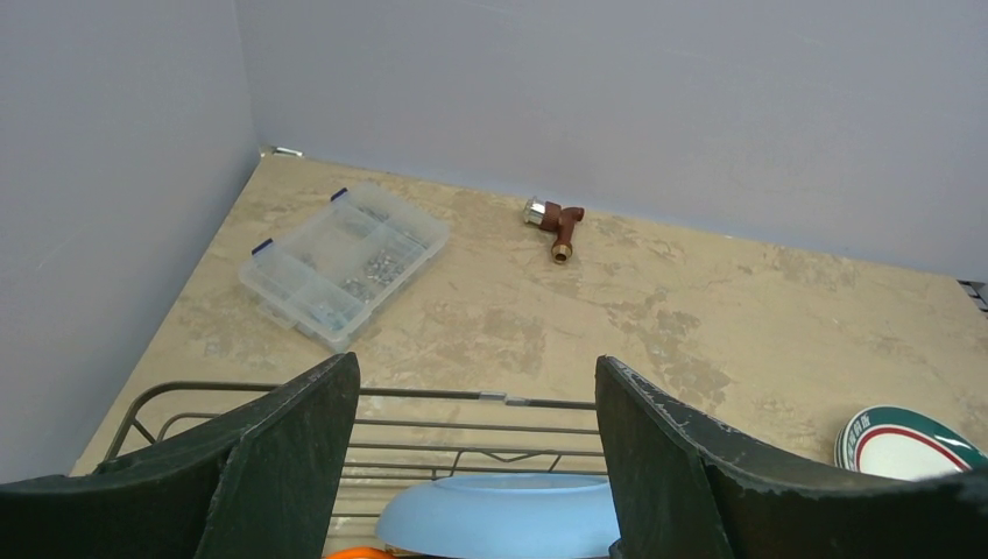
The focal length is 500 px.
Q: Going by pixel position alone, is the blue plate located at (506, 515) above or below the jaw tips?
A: Below.
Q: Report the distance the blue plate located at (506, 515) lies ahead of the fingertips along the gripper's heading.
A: 0.3 inches.
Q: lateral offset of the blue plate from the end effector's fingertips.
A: 0.4 inches to the right.
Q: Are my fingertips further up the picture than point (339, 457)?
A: Yes.
